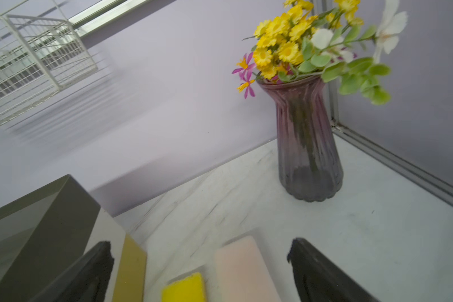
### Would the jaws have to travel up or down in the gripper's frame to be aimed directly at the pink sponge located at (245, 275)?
Down.

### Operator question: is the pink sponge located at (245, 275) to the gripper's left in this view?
No.

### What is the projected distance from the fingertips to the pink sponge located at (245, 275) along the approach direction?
100 millimetres.

